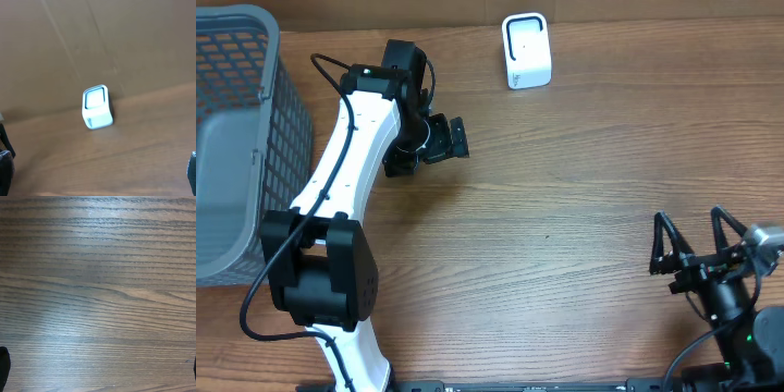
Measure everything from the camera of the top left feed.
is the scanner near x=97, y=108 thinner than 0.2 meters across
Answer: Yes.
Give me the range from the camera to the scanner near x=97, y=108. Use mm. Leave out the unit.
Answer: 562
